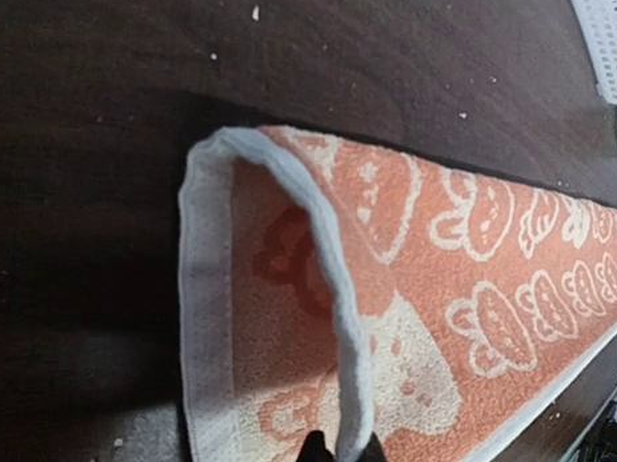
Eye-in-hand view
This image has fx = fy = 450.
### the camera and point (231, 125) more than 0.09m apart?
yes

### Does point (227, 370) appear deeper in the image than point (24, 99)?
yes

### Compute the depth of point (441, 240) in camera coordinates. Measure in m. Leave out the unit.
0.174

### How far does point (104, 175) lie from the point of view of this shot? Measure in m. Leave out the unit.
0.099

### What's the depth of point (391, 408) in this frame? Measure in m. Leave out the unit.
0.140

### Kindly provide the distance between point (391, 408) and point (441, 240). Measure in m. Leave out the unit.
0.070

### What is the distance between point (227, 370) and point (104, 175), measured point to point? Measure in m. Leave out the unit.
0.061

### So how far away from us is point (271, 342) in this picture? Measure in m. Leave out the unit.
0.126

